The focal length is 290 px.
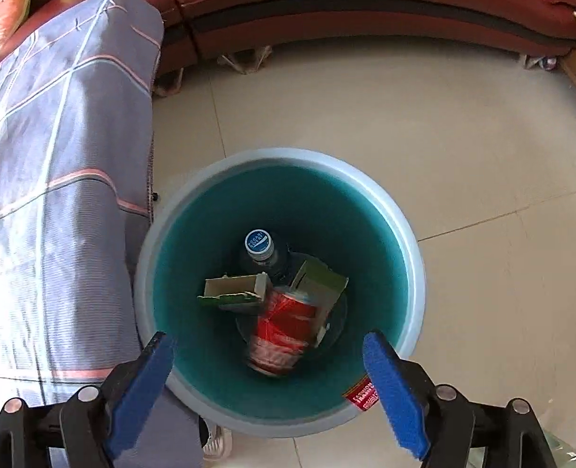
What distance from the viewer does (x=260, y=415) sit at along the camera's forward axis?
0.620 feet

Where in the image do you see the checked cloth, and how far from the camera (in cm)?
[52,154], 18.3 cm

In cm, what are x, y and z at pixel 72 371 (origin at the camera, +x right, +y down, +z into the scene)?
(-14.1, 8.7, 13.5)

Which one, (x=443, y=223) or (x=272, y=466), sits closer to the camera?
(x=272, y=466)

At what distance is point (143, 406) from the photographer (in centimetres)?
7.3

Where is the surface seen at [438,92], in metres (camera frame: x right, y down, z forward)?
(0.515, -0.492, 0.803)

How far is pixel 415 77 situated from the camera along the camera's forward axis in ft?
2.685

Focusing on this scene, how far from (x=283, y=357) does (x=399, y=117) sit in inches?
29.80

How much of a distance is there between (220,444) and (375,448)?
36.6cm

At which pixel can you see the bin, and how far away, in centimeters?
(410, 258), 21.1 centimeters

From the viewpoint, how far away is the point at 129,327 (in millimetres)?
178

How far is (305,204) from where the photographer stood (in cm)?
29.3

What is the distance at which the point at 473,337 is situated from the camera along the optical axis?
59.1 cm

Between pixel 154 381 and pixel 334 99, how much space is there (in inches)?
33.54

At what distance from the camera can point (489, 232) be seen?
66.8 cm

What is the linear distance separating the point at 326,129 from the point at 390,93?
0.893 feet

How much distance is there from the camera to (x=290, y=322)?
0.979 ft

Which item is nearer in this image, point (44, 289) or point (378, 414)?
point (44, 289)

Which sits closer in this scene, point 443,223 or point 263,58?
point 443,223
